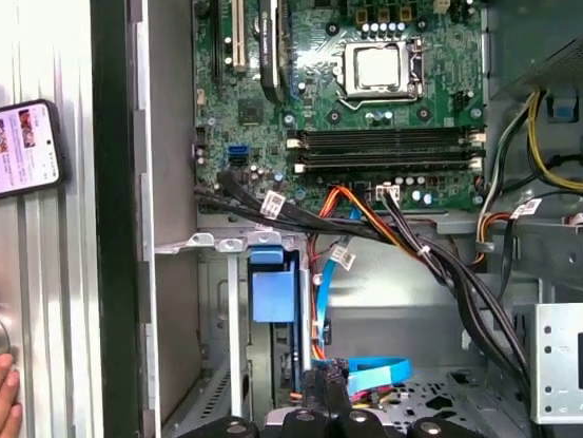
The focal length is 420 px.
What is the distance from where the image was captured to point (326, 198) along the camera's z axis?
346mm

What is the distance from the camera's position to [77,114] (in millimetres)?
387

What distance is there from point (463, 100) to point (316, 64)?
0.411 ft

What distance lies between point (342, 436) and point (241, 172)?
25.4 centimetres

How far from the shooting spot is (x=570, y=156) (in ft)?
1.14

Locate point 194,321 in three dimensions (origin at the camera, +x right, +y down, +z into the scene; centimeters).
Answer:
(-8.3, 8.7, 35.6)

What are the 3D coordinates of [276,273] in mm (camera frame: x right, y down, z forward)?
(-8, 29, 218)

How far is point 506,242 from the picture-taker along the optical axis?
28.4cm

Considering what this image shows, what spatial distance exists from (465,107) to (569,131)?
0.09 metres

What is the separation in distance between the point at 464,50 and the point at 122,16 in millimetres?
272

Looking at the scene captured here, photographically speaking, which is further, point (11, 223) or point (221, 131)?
point (11, 223)

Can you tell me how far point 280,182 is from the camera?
35.2cm

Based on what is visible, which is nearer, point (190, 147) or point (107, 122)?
point (107, 122)

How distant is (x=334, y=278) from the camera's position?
0.37 m

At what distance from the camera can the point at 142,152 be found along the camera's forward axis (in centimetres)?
21.0

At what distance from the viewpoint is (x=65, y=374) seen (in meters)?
0.39

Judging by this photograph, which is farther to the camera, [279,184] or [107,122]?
[279,184]

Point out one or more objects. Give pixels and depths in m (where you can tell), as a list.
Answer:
- light-blue flat ribbon cable [377, 370]
- lit screen [8, 150]: 0.379 m
